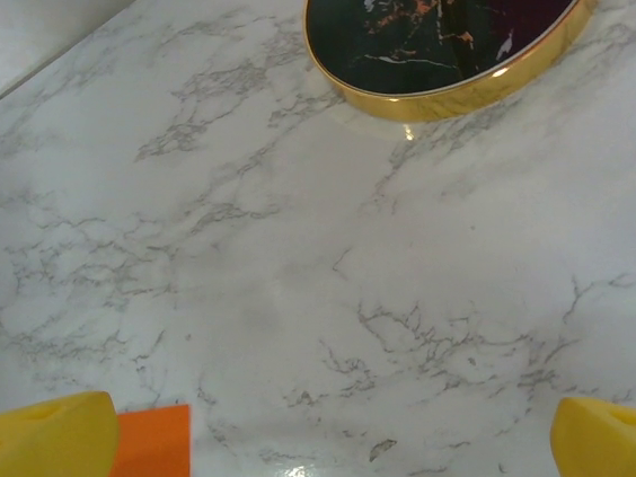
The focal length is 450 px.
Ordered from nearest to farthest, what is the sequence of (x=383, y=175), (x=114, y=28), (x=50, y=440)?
(x=50, y=440) < (x=383, y=175) < (x=114, y=28)

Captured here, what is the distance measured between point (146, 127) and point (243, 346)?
7.60 inches

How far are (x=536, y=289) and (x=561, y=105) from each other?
3.34 inches

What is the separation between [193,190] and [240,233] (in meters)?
0.055

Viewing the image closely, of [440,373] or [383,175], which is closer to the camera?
[440,373]

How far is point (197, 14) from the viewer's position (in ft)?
1.142

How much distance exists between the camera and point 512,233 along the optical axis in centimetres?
18.9

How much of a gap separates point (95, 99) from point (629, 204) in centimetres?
39.0

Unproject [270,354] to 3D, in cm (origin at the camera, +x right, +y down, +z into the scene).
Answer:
(-2.5, 6.0, 22.8)

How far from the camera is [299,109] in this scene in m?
0.269

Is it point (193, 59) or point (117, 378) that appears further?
point (193, 59)

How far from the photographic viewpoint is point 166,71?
34.5cm

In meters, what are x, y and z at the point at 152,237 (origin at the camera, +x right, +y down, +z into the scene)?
(-0.109, -0.001, 0.296)

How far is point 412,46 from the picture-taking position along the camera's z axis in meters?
0.218

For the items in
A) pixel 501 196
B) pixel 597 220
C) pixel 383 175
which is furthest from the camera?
pixel 383 175

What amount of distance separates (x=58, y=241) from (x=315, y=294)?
0.233m

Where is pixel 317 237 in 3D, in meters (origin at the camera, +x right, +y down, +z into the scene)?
(0.000, 0.000, 0.236)

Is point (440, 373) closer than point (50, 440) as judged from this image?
No

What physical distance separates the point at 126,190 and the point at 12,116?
0.714 ft

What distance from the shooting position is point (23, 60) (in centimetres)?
43.9

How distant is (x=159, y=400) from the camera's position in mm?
253

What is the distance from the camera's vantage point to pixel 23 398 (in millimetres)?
310

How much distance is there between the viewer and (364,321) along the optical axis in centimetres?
20.9
